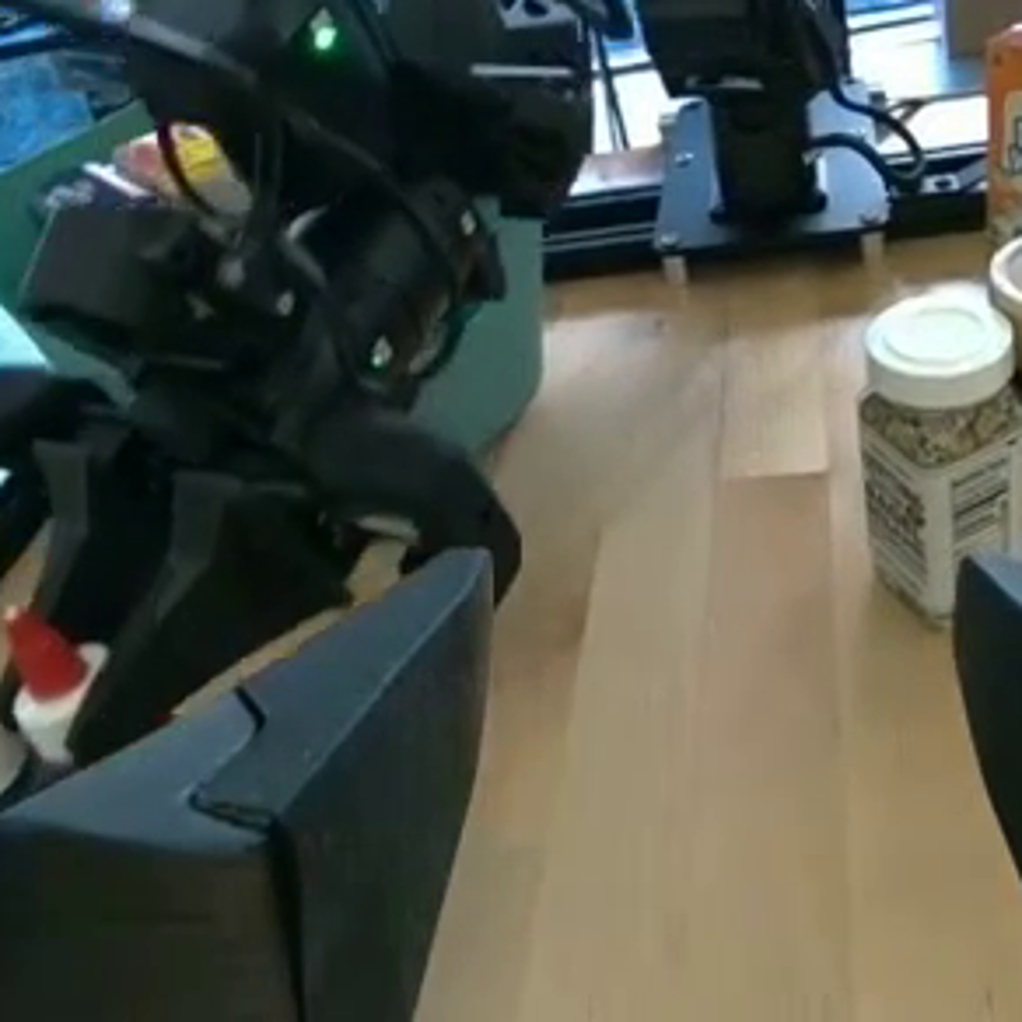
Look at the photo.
the white cap near (936, 341) - width (centimeters)	4.3
the white cap near (936, 341) depth (from camera) (centimeters)	34.7
the small bottle near (943, 421) depth (from camera) (centimeters)	34.6
